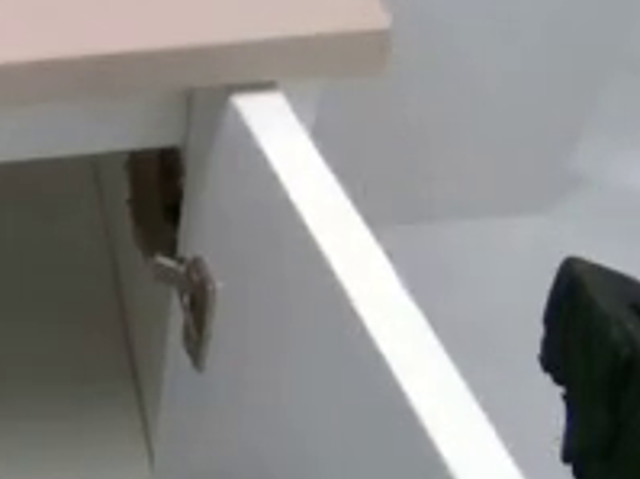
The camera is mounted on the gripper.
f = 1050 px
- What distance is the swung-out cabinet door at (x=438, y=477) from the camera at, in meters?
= 0.269
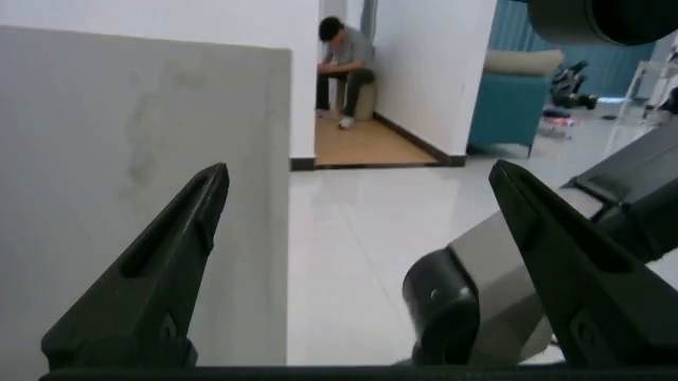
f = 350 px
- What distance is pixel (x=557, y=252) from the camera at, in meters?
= 0.089
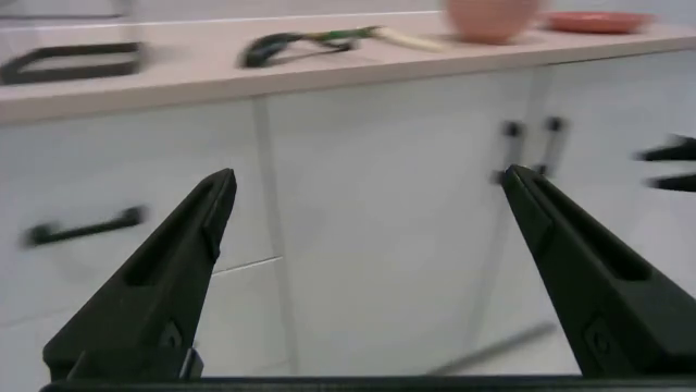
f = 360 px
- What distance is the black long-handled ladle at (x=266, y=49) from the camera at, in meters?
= 0.383
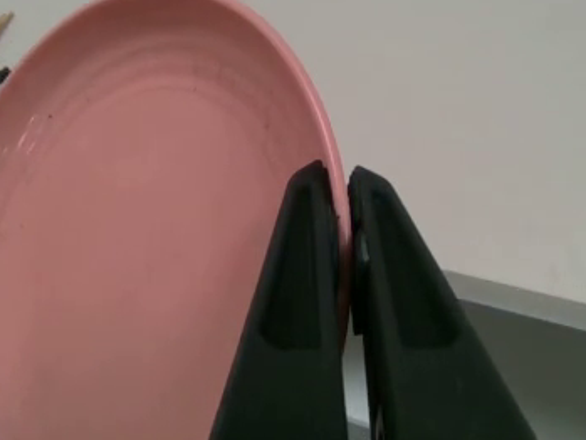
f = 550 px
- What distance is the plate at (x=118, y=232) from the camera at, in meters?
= 0.167
